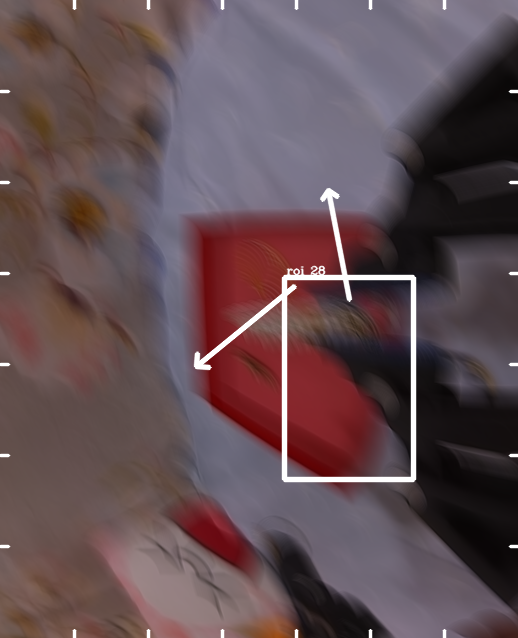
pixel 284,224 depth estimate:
31.4 cm
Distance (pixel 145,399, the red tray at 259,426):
26.7 cm
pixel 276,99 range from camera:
28.0 cm
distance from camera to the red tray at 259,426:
36.6 cm
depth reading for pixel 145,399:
53.0 cm
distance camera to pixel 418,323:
23.1 cm
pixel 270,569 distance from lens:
47.2 cm
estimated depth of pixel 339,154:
25.1 cm
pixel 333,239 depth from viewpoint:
27.7 cm
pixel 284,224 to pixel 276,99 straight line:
14.7 cm
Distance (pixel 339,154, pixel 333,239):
8.1 cm
